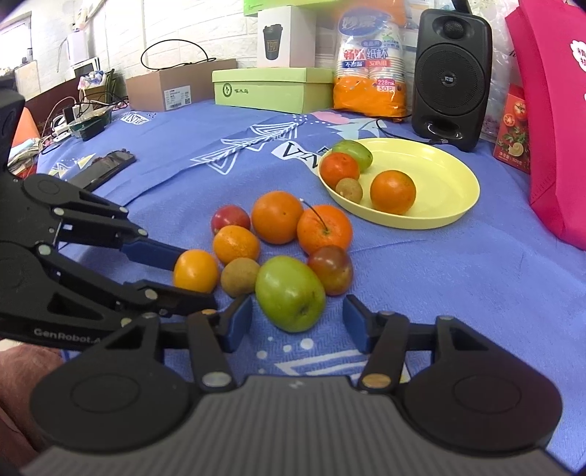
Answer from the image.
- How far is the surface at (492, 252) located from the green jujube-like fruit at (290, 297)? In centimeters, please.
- 18.9cm
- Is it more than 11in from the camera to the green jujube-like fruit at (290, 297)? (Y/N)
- N
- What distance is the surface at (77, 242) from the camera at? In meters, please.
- 0.136m
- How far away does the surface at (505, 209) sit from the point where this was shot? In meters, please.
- 0.241m
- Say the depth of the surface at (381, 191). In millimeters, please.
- 225mm
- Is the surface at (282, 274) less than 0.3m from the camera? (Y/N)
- Y
